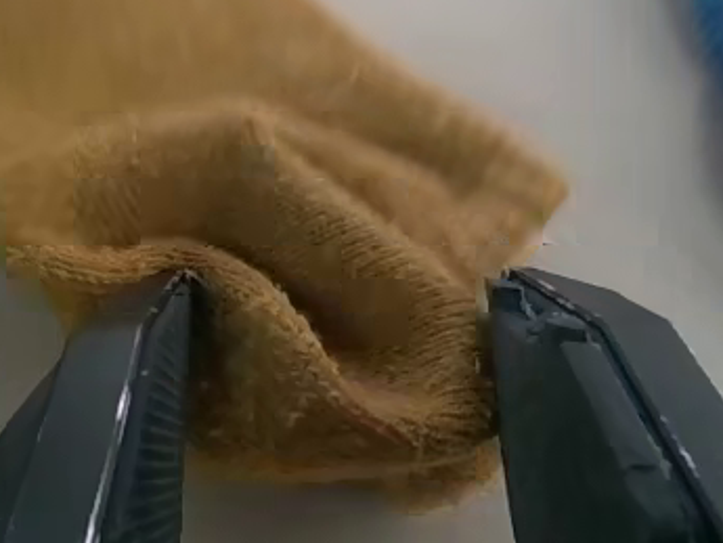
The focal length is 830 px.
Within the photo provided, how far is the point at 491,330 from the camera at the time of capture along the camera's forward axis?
0.304 feet

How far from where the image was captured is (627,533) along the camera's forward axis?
0.07 metres

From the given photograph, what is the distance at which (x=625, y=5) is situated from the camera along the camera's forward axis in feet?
0.56

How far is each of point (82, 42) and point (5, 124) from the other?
1.9 centimetres

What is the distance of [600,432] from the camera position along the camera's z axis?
69 millimetres

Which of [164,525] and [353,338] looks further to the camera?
[353,338]

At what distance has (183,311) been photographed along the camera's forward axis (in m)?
0.09

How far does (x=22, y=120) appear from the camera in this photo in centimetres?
11.2

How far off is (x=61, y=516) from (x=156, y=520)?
0.47 inches

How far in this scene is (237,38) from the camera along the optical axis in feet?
0.41

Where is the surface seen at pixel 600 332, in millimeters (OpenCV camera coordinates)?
(22, 5, 80)

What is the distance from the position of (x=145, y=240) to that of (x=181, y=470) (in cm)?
3.0

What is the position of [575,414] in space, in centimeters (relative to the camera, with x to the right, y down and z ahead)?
(1.8, 1.2, 7.3)

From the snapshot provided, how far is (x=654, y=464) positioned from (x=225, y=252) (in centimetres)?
5.1

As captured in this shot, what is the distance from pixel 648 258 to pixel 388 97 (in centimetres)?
5.0

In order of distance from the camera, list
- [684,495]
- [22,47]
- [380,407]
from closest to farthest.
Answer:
[684,495], [380,407], [22,47]

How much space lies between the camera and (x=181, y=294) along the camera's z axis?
89mm

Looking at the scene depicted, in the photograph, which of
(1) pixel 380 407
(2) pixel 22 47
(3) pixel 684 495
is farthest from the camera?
(2) pixel 22 47

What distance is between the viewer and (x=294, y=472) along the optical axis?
90 mm

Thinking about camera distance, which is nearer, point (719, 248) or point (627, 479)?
point (627, 479)

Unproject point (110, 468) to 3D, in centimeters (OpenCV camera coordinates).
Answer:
(-1.9, 1.5, 6.3)

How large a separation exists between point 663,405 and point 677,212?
3.23 inches

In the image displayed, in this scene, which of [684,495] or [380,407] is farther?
[380,407]
